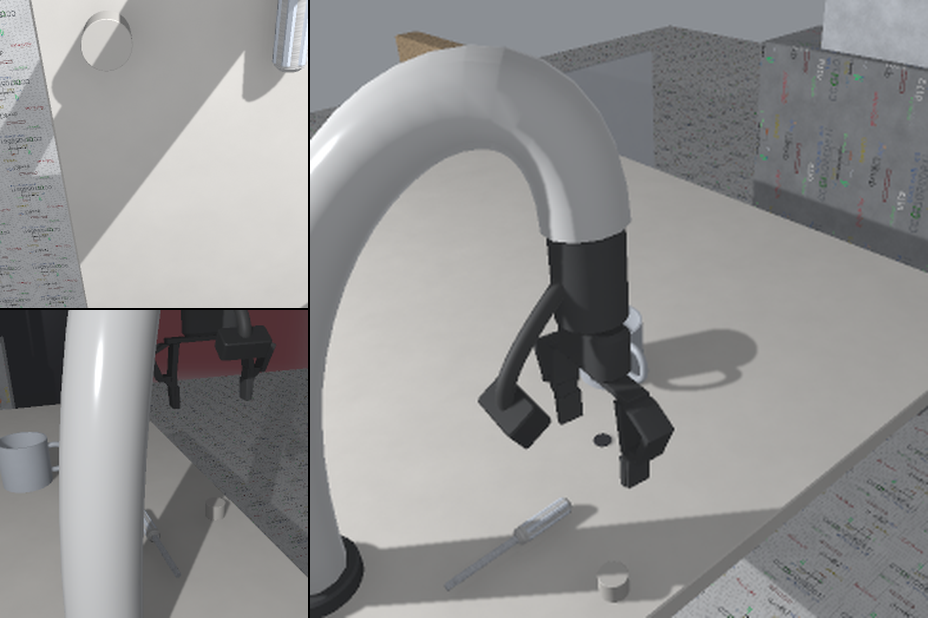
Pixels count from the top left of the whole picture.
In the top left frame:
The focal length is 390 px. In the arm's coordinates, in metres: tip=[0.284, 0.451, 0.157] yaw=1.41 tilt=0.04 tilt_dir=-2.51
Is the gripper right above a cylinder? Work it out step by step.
Cylinder: at (106, 40)
Going straight down, the gripper lands at: (124, 53)
Error right in the image ≈ -0.010 m
Error up in the image ≈ 0.007 m
Image right, in the arm's axes = (cos(yaw), sin(yaw)) = (cos(1.41), sin(1.41)) = (0.160, 0.987)
Image up, in the arm's axes = (-sin(yaw), cos(yaw)) = (-0.987, 0.160)
Move = error right × image right + error up × image up = -0.010 × (0.160, 0.987) + 0.007 × (-0.987, 0.160) = (-0.009, -0.009) m
Goal = tip + move = (0.284, 0.451) + (-0.009, -0.009) = (0.275, 0.442) m
Distance to move = √((-0.009)² + (-0.009)²) = 0.013 m
Lined up (within 0.02 m)? 0.013 < 0.02, so yes
